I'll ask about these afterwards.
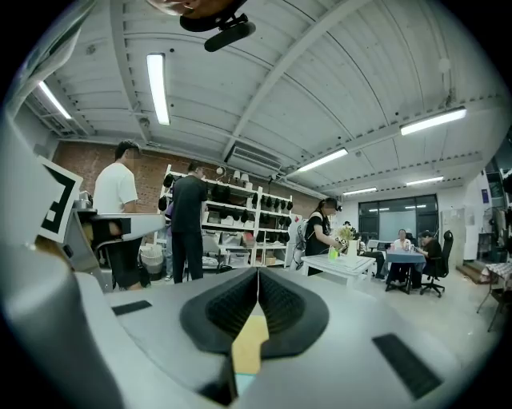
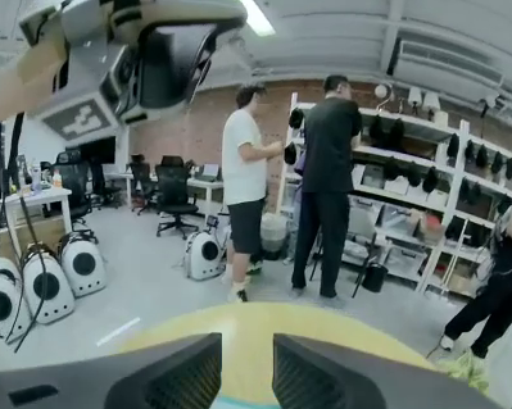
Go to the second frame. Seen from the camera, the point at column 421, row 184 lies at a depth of 6 feet.
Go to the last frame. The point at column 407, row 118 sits 6 feet from the camera.
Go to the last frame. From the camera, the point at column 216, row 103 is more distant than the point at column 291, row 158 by 4 feet.
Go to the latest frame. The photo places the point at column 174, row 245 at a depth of 8 feet.
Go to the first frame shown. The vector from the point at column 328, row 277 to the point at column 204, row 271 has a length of 7 feet.
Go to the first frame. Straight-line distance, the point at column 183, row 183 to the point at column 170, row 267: 5 feet.
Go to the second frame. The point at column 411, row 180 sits 6 feet from the camera.
